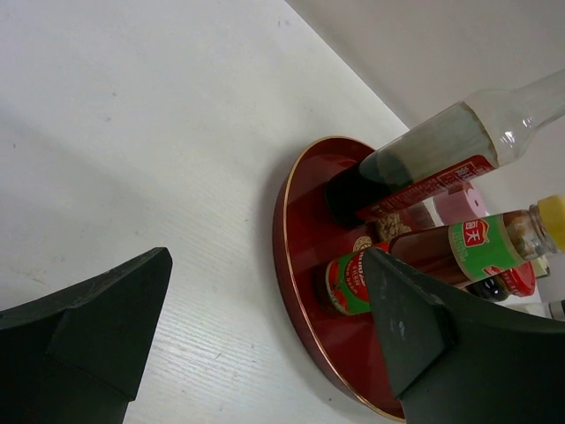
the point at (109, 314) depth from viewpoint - 0.10 metres.
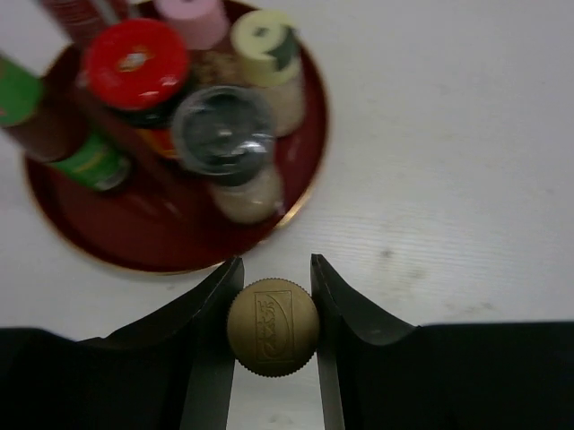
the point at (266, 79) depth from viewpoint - 0.27 metres.
